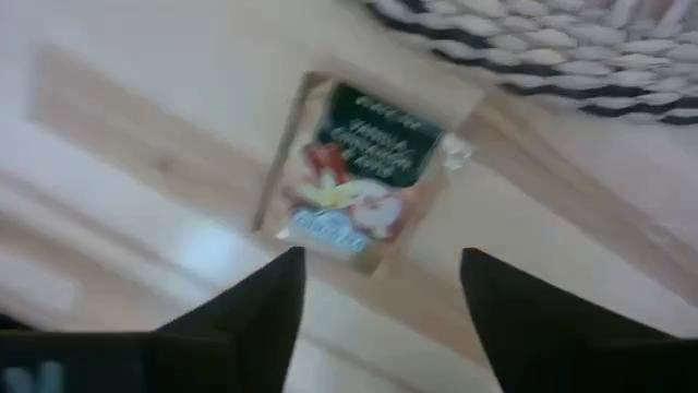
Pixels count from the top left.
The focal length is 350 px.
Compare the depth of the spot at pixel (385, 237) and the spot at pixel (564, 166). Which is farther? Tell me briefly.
The farther one is the spot at pixel (385, 237).
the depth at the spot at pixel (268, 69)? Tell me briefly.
I'd estimate 12.7 cm.
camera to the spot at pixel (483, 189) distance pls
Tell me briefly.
It's 14.0 cm away.
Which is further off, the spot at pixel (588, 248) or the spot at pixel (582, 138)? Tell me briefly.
The spot at pixel (588, 248) lies farther out.
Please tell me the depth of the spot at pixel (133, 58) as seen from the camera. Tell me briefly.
That's 13.1 cm.
